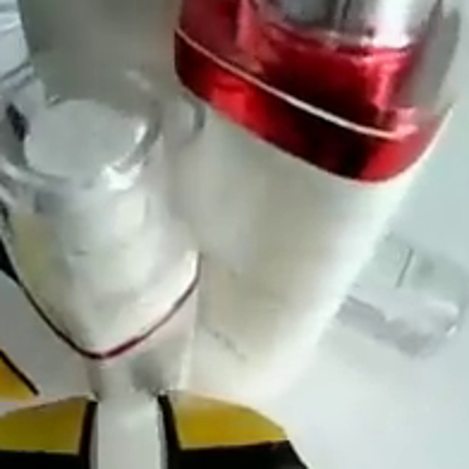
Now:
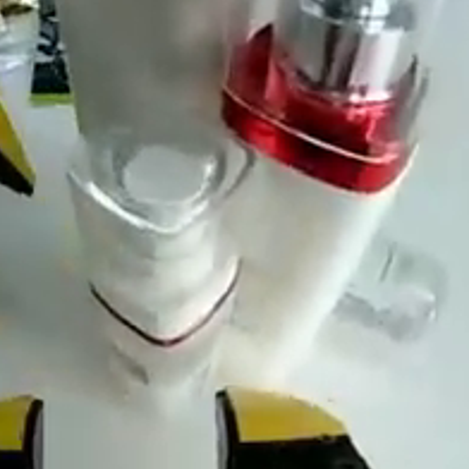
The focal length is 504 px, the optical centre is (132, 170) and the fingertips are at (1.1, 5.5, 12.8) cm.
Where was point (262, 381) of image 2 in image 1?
[234, 395]
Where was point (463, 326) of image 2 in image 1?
out of view
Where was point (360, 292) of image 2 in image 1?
[369, 298]
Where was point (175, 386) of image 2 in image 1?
[128, 409]
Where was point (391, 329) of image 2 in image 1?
[403, 343]
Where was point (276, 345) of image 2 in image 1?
[264, 359]
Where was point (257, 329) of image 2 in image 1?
[239, 341]
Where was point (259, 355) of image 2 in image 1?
[242, 370]
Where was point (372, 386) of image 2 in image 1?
[375, 407]
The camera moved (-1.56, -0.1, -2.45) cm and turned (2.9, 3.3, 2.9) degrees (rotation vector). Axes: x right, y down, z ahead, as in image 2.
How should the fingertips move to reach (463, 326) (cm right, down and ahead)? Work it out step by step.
In image 1: out of view, so can't triangulate
Depth by eye ≈ 17.4 cm
Right of the camera ≈ 14.1 cm
Down from the camera ≈ 6.7 cm
From the fingertips = (right, down, depth) - fingertips = (14.1, 6.7, 17.4) - (1.1, 5.5, 12.8) = (13.0, 1.2, 4.6) cm
Would the fingertips close on that exact spot? no
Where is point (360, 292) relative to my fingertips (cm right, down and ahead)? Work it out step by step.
In image 1: (369, 298)
Lens distortion: too large to triangulate
Depth by eye ≈ 18.6 cm
Right of the camera ≈ 9.3 cm
Down from the camera ≈ 5.0 cm
From the fingertips = (right, down, depth) - fingertips = (9.3, 5.0, 18.6) - (1.1, 5.5, 12.8) = (8.2, -0.5, 5.8) cm
Would the fingertips close on that exact spot? no
